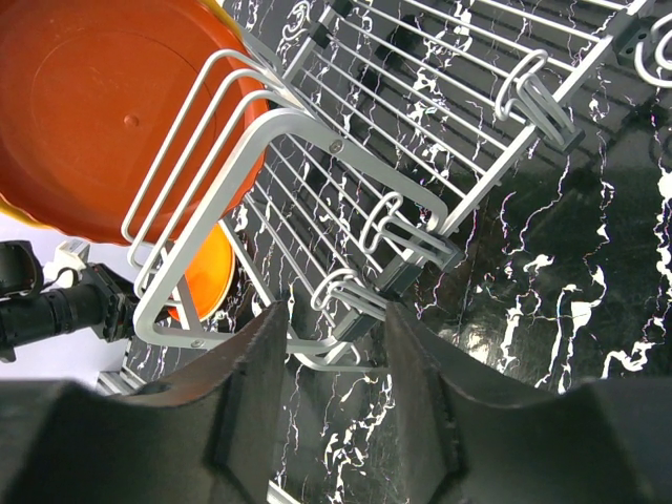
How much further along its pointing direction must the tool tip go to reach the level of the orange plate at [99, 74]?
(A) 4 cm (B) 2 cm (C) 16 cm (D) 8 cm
C
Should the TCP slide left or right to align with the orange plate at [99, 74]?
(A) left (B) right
A
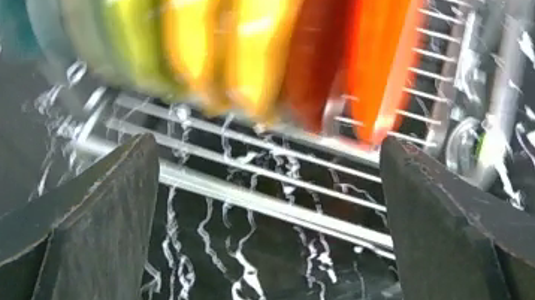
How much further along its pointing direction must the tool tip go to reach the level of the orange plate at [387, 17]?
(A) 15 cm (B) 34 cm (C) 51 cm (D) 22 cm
A
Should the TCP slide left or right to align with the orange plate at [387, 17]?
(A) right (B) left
A
